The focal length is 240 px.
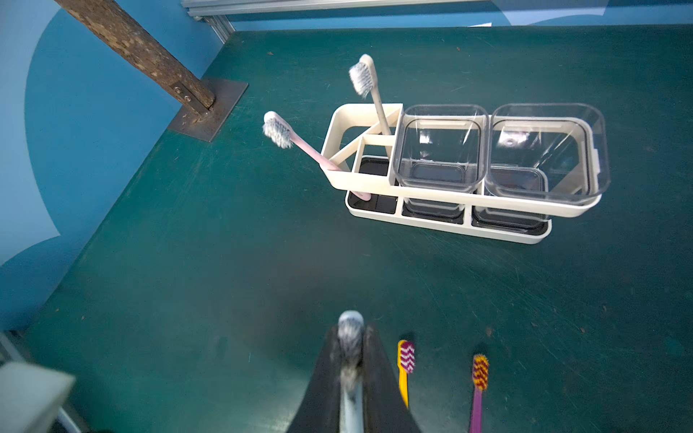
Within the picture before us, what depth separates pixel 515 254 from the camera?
10.55 inches

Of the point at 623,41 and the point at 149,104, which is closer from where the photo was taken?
the point at 623,41

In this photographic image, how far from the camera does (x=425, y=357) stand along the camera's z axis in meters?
0.251

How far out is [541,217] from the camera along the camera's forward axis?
261 mm

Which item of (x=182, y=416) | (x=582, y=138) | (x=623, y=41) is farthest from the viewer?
(x=623, y=41)

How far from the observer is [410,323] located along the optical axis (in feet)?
0.875

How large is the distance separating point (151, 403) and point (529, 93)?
2.070 feet

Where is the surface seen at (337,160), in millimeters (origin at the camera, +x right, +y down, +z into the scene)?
(-10, -40, 246)

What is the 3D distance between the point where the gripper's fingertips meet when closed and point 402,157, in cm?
18.0

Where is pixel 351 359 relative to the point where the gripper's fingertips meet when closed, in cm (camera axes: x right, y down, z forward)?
(0.1, -0.1, -1.3)

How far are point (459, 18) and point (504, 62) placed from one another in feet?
0.375

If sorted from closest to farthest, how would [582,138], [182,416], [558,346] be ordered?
1. [582,138]
2. [558,346]
3. [182,416]

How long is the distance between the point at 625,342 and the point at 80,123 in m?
0.798

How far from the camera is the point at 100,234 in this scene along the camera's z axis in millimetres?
453

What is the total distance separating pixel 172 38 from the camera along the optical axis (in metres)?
0.532

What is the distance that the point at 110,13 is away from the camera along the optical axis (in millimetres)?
340

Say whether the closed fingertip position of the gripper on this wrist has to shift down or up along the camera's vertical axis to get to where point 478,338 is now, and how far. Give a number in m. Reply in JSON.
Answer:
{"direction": "down", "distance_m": 0.078}

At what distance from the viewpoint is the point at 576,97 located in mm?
322

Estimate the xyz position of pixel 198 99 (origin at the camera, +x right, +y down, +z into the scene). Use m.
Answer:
(-0.296, -0.191, 0.481)

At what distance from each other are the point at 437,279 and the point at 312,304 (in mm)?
153

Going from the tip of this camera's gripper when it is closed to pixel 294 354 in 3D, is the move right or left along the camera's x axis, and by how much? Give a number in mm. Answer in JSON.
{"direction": "left", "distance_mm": 62}

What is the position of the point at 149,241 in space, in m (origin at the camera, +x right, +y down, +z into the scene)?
(-0.336, 0.062, 0.413)

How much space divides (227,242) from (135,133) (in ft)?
1.099

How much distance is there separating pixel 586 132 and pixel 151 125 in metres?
0.698

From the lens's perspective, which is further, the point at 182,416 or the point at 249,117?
the point at 249,117

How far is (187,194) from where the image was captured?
0.436 metres

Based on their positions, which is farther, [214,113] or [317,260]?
[214,113]
